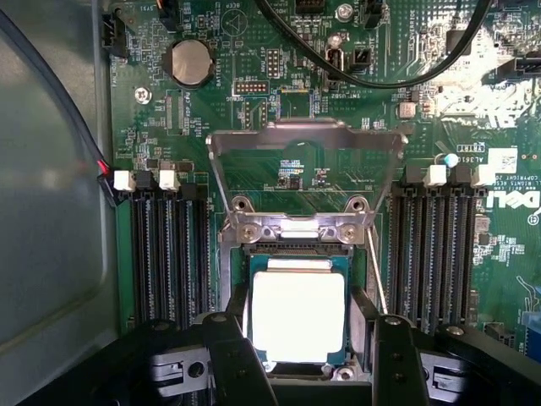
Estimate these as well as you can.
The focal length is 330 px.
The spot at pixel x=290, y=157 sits 16.0 cm from the camera.
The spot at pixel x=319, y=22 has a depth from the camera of 15.3 cm.
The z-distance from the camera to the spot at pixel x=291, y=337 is 14.4 cm.
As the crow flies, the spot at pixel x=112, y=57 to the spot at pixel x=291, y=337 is 15.6 cm.
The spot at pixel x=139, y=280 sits 16.7 cm from the camera.
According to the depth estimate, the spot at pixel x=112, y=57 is 16.0 cm from the camera.
